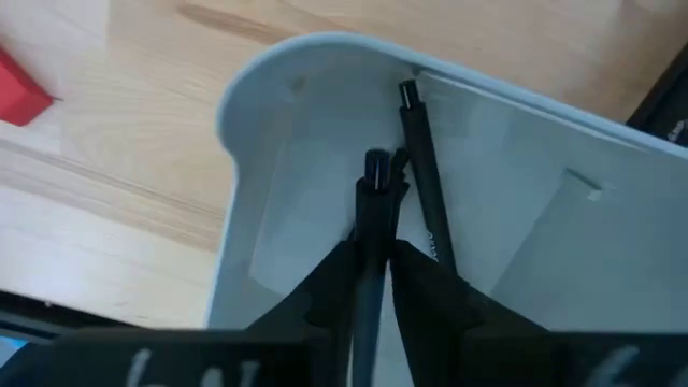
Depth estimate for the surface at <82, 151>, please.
approx. 15.5 cm
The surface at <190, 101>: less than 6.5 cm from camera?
no
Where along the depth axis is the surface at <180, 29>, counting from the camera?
approx. 13.1 cm
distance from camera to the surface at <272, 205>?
approx. 15.4 cm
